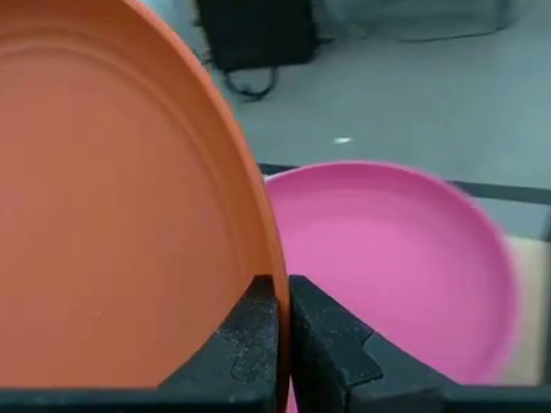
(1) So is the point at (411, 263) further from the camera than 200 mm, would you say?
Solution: yep
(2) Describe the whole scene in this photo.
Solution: Two smooth, round, dish-like objects in bright colours fill much of the view, an orange one close up on the left and a pink one further back on the right. Black gripper fingers are at the bottom, against the edge of the orange one. Behind them is a pale grey surface with a dark object and a cable near the top.
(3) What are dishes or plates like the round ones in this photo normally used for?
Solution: They are normally used for holding or serving food.
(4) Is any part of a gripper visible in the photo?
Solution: Yes, black gripper fingers are visible at the bottom.
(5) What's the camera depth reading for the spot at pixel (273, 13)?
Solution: 2250 mm
